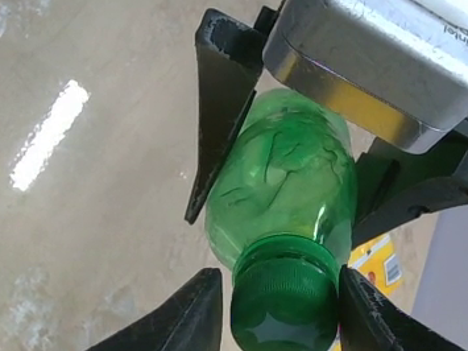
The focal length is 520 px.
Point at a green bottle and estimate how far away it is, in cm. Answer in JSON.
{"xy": [280, 214], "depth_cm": 16.9}
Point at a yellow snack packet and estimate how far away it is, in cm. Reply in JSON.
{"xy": [373, 260], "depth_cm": 68.0}
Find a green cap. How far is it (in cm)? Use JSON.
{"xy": [286, 273], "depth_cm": 14.0}
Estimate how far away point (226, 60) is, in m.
0.15
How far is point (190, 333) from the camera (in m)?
0.10
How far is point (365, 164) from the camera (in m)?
0.24
